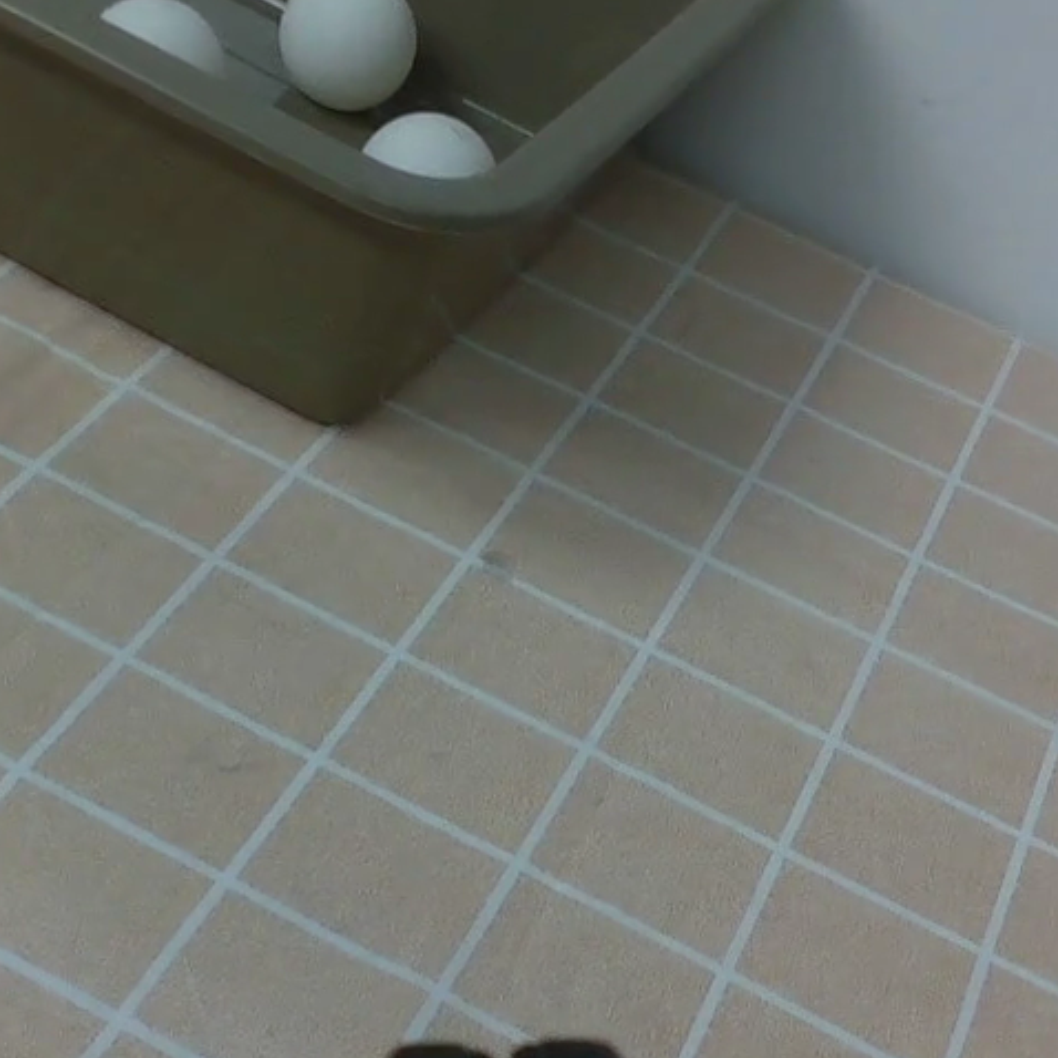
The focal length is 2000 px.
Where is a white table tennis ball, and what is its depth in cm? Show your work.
Location: (348, 34)
Opposite edges: (279, 37), (415, 37)
Apparent size = 415 - 279 = 136 px
Physical size ≈ 4.0 cm
Depth = focal length · physical size / apparent size = 2000 · 4.0 / 136 = 58.8 cm
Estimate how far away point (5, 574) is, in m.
0.441
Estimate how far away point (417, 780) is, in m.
0.428
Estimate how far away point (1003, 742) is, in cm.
48.2
